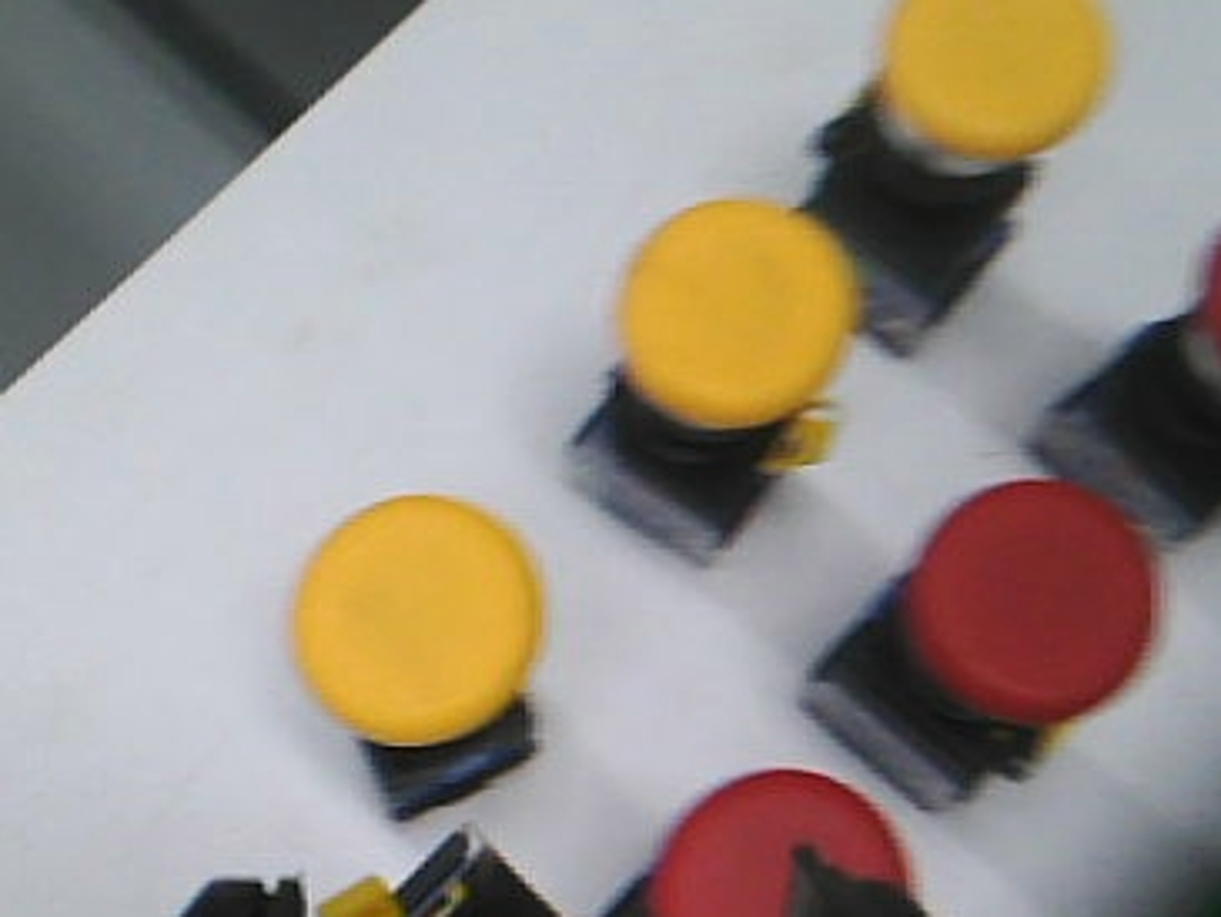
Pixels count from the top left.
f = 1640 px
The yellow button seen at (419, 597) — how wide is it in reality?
3.6 centimetres.
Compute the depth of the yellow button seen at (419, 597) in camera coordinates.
24.3 centimetres.
